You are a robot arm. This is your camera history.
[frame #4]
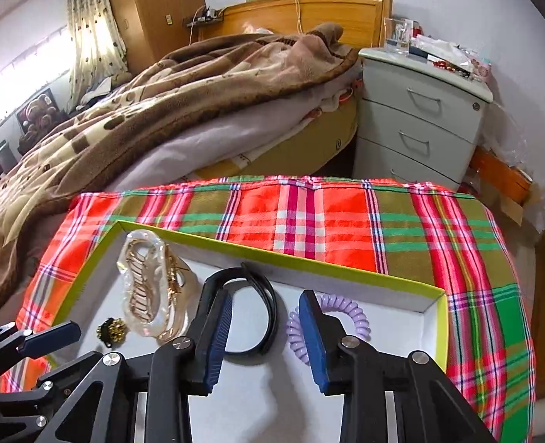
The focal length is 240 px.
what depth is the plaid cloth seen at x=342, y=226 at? approx. 19.8 centimetres
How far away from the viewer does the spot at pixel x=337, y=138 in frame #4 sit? approx. 69.9 centimetres
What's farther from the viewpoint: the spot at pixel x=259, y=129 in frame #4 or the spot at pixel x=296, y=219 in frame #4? the spot at pixel x=259, y=129 in frame #4
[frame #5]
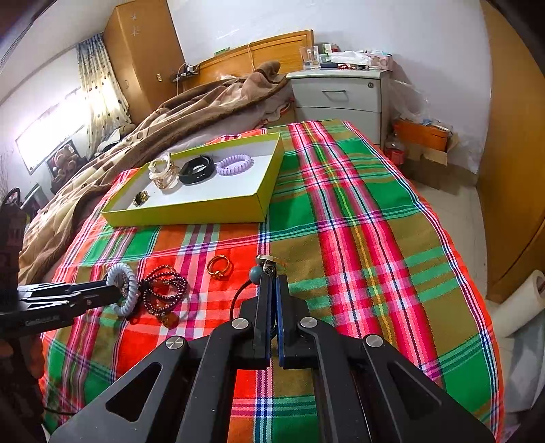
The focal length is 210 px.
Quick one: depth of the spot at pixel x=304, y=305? approx. 9.4 centimetres
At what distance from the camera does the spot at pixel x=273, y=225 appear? approx. 19.9 centimetres
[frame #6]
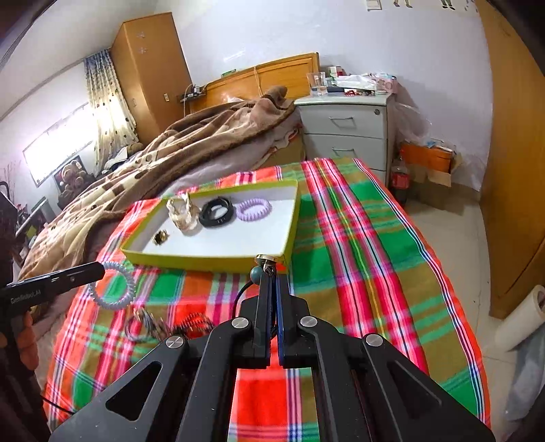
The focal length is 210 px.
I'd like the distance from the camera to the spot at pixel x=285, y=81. approx. 109.7 centimetres
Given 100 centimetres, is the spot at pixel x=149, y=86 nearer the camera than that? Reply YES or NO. NO
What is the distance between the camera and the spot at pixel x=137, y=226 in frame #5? approx. 25.4 centimetres
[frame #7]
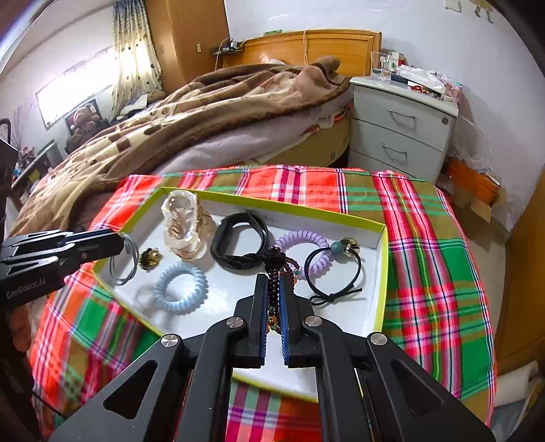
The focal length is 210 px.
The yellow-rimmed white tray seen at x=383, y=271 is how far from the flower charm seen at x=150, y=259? approx. 22.6 centimetres
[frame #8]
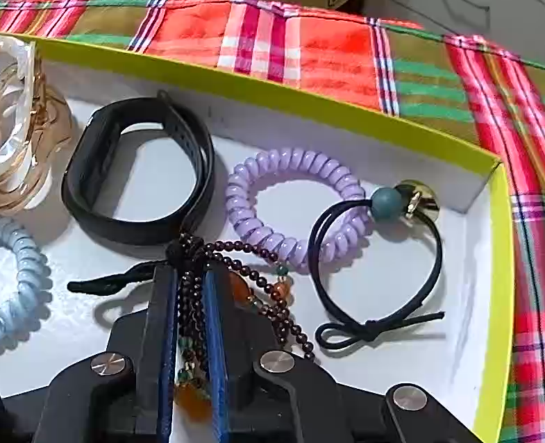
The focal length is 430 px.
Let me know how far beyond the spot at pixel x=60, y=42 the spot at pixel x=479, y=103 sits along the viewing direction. approx. 5.0 centimetres
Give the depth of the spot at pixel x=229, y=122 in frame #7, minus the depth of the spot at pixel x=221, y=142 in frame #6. -22.1 centimetres
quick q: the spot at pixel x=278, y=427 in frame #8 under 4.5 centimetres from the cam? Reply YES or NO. NO
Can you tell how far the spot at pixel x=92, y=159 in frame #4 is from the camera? approx. 36.1 centimetres
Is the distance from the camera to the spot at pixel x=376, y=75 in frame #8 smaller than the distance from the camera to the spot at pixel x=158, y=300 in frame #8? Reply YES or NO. NO
